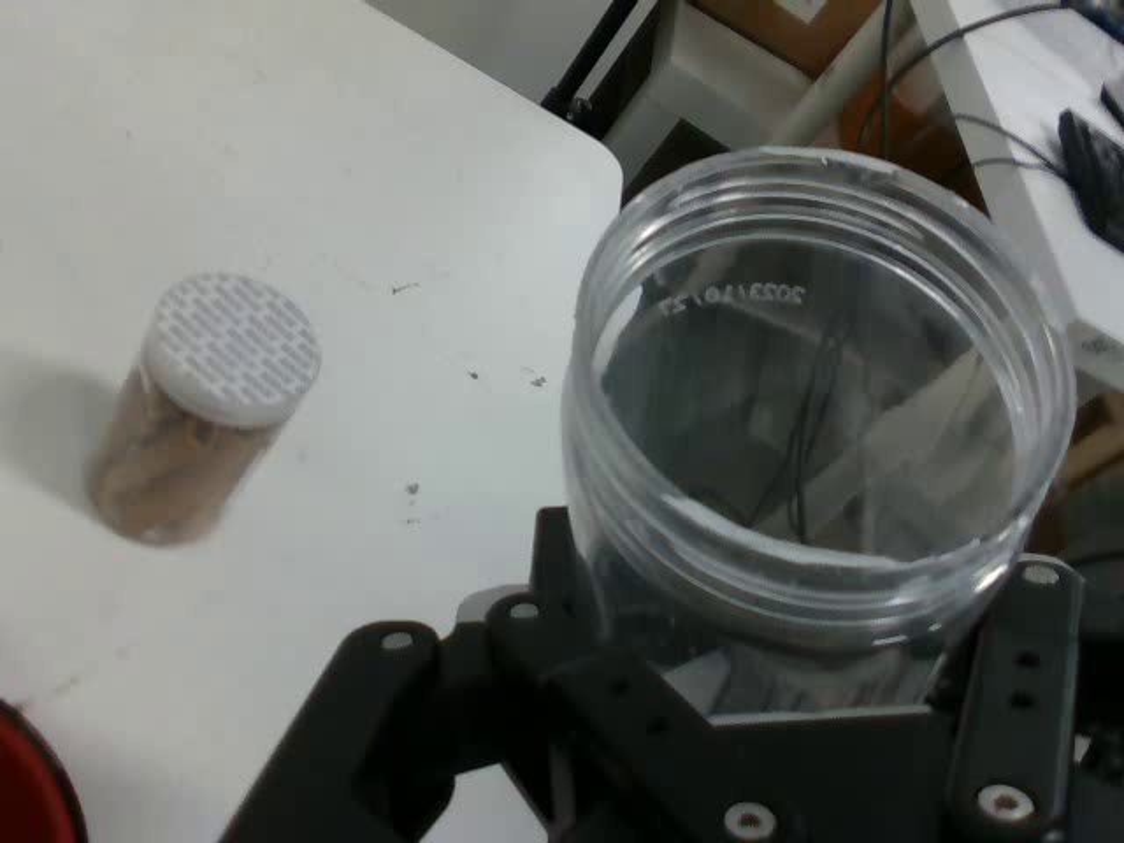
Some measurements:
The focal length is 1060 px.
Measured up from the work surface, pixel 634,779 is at 36 cm.
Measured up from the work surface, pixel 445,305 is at 0 cm.
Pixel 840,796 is 36 cm above the work surface.
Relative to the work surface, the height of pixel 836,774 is 36 cm.
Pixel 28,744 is 6 cm above the work surface.
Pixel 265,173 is 0 cm above the work surface.
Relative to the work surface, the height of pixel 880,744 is 36 cm.
